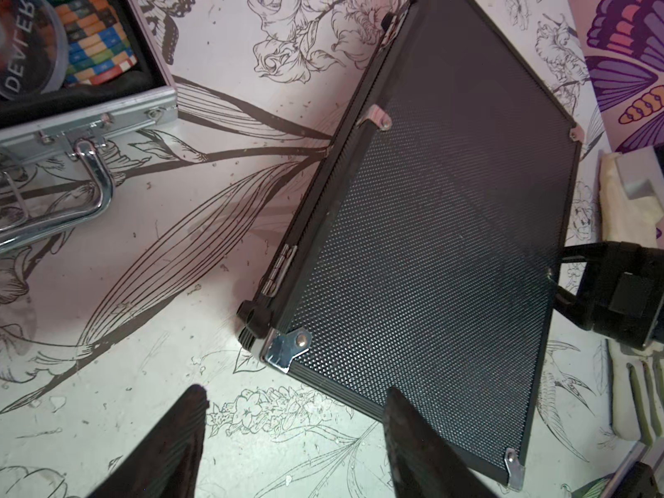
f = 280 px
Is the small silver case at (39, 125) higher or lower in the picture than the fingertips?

higher

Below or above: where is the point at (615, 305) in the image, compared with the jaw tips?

above

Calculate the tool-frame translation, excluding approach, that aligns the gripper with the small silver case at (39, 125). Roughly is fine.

left by 12 centimeters, up by 8 centimeters

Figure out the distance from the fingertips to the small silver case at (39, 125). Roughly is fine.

16 centimeters

